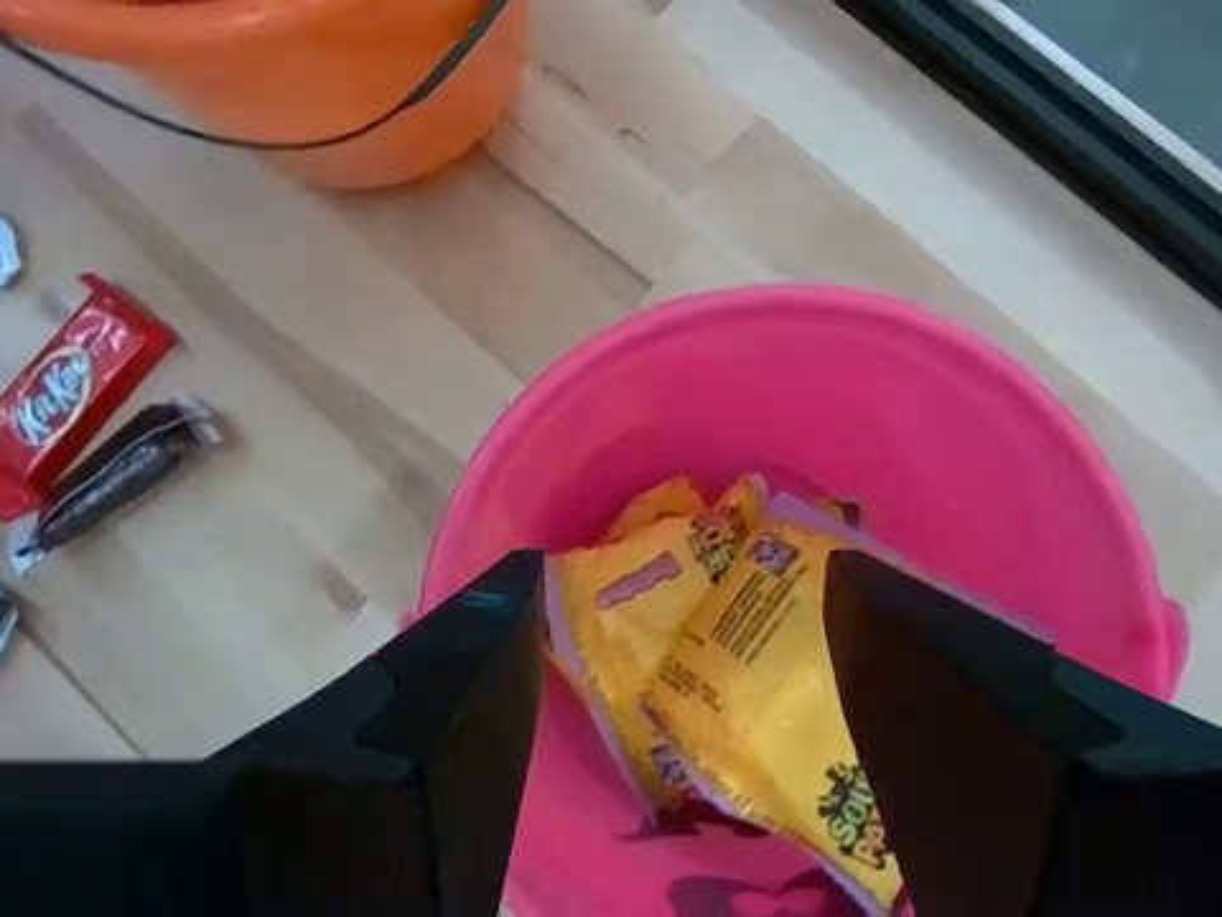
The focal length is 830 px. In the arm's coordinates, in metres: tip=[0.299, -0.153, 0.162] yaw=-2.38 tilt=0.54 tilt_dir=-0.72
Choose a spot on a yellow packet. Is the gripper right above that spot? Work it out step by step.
Yellow packet: pixel (742, 701)
Spot straight below the gripper: (691, 601)
Gap right in the picture ≈ 0.012 m
Gap up in the picture ≈ -0.025 m
Picture right, in the arm's axes = (cos(yaw), sin(yaw)) = (cos(-2.38), sin(-2.38)) = (-0.724, -0.690)
Picture up, in the arm's axes = (-sin(yaw), cos(yaw)) = (0.690, -0.724)
Move = gap right × picture right + gap up × picture up = 0.012 × (-0.724, -0.690) + (-0.025) × (0.690, -0.724) = (-0.026, 0.010) m
Target = tip + move = (0.299, -0.153) + (-0.026, 0.010) = (0.273, -0.143) m
Length of the move = √((-0.026)² + 0.010²) = 0.028 m
Lined up (within 0.02 m)? 0.028 ≥ 0.02, so no
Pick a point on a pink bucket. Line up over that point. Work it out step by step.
Pink bucket: pixel (815, 385)
Spot straight below the gripper: (691, 601)
Gap right in the picture ≈ 0.029 m
Gap up in the picture ≈ 0.051 m
Picture right, in the arm's axes = (cos(yaw), sin(yaw)) = (cos(-2.38), sin(-2.38)) = (-0.724, -0.690)
Picture up, in the arm's axes = (-sin(yaw), cos(yaw)) = (0.690, -0.724)
Move = gap right × picture right + gap up × picture up = 0.029 × (-0.724, -0.690) + 0.051 × (0.690, -0.724) = (0.014, -0.057) m
Target = tip + move = (0.299, -0.153) + (0.014, -0.057) = (0.313, -0.210) m
Length of the move = √(0.014² + (-0.057)²) = 0.059 m
Lined up before the move (within 0.02 m)? 0.059 ≥ 0.02, so no
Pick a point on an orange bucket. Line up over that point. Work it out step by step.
Orange bucket: pixel (362, 87)
Spot straight below the gripper: (691, 601)
Gap right in the picture ≈ -0.077 m
Gap up in the picture ≈ 0.119 m
Picture right, in the arm's axes = (cos(yaw), sin(yaw)) = (cos(-2.38), sin(-2.38)) = (-0.724, -0.690)
Picture up, in the arm's axes = (-sin(yaw), cos(yaw)) = (0.690, -0.724)
Move = gap right × picture right + gap up × picture up = -0.077 × (-0.724, -0.690) + 0.119 × (0.690, -0.724) = (0.138, -0.033) m
Target = tip + move = (0.299, -0.153) + (0.138, -0.033) = (0.437, -0.186) m
Length of the move = √(0.138² + (-0.033)²) = 0.142 m
Lined up before the move (within 0.02 m)? 0.142 ≥ 0.02, so no
